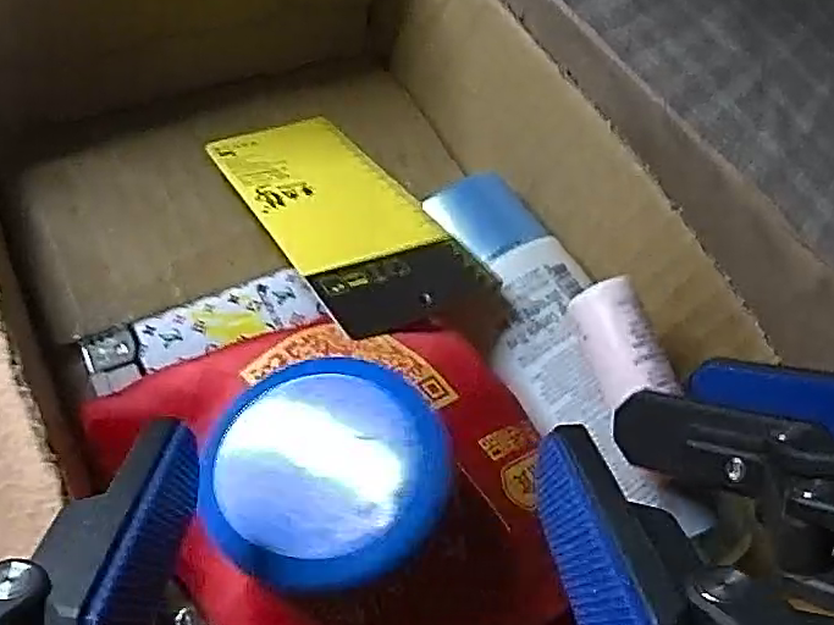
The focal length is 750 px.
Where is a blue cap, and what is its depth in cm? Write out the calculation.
Pixel: (475, 210)
Edge pixels: (454, 183), (511, 249)
Size in pixels = √((511 - 454)² + (249 - 183)²) = 87 px
True size ≈ 2.7 cm
Distance = focal length × true size / size in pixels = 750 × 2.7 / 87 = 23.3 cm
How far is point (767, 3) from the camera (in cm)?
43.2
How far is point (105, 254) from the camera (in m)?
0.215
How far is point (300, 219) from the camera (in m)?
0.209
